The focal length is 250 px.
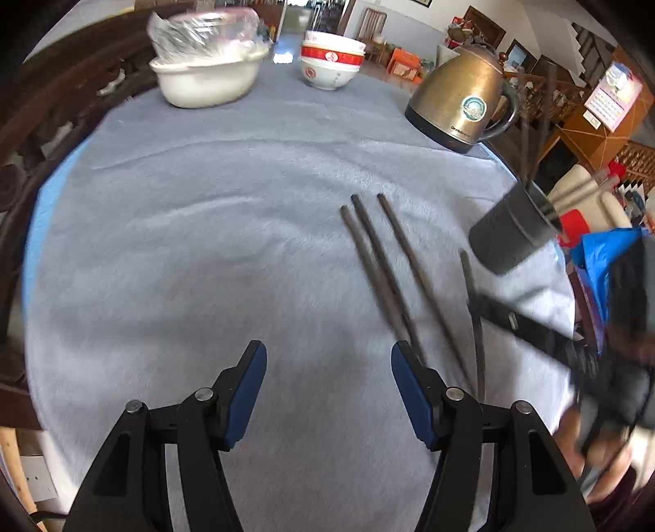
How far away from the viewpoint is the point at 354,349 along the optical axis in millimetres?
168

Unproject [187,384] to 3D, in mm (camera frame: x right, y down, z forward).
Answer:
(-86, 64, 129)

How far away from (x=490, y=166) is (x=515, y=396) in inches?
17.19

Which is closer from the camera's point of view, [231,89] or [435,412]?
[435,412]

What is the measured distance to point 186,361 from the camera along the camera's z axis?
135mm

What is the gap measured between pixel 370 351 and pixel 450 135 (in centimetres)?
40.1

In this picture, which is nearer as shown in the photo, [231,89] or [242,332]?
[242,332]

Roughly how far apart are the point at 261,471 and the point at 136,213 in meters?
0.22

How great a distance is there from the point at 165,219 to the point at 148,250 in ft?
0.11

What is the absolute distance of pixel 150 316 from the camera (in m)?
0.14

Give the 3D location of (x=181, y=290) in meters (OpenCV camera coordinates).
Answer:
(-0.102, 0.007, 0.155)

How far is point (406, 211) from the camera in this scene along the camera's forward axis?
248 mm

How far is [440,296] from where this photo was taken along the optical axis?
0.683 feet

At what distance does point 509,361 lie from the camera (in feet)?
0.65

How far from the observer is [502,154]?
72.66 inches

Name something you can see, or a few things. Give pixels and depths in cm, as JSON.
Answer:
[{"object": "grey tablecloth", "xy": [204, 245], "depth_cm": 17.5}]

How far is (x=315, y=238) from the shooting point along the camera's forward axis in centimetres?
20.3

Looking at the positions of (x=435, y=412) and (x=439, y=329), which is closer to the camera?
(x=435, y=412)
